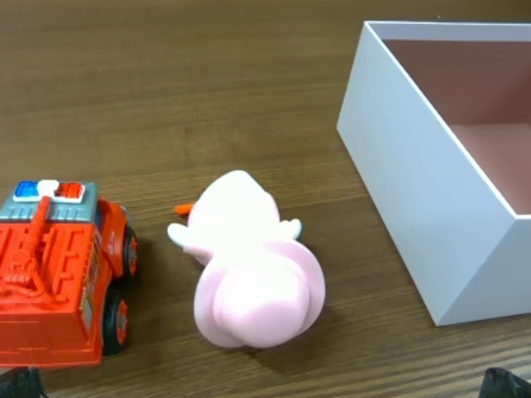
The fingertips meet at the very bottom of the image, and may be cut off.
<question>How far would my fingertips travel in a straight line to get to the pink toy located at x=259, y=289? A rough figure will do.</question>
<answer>4 in.</answer>
